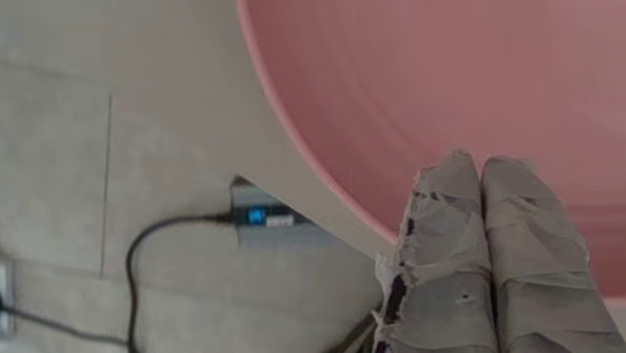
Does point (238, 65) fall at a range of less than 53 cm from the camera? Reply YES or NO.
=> YES.
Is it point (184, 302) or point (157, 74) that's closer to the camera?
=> Point (157, 74) is nearer.
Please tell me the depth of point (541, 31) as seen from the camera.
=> Its depth is about 22.9 cm.
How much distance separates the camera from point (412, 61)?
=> 23.5 cm.
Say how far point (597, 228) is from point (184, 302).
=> I'd say 116.5 cm.
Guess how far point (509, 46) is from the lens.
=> 23.2 cm.
